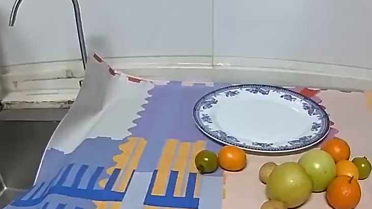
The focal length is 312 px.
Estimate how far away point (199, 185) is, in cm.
37.0
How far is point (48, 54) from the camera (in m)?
0.608
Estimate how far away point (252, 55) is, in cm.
57.5
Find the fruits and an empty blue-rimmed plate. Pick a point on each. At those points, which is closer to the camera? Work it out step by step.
Fruits: at (305, 178), depth: about 31.6 cm
Empty blue-rimmed plate: at (316, 109), depth: about 50.4 cm
Compare the depths: 31.6 < 50.4
Answer: fruits
